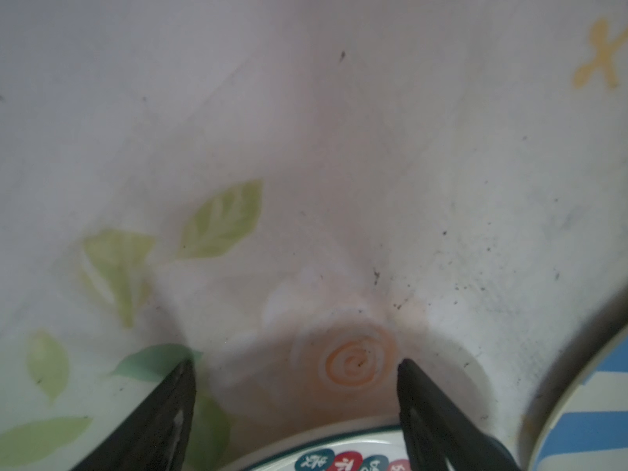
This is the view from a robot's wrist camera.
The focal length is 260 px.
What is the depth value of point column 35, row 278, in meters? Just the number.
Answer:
0.070
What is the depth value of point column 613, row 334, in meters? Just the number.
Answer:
0.155
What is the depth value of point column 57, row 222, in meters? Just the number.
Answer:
0.066
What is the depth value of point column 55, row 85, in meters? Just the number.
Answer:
0.056
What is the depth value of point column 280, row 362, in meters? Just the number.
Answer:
0.103
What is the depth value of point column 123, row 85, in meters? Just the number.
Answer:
0.060
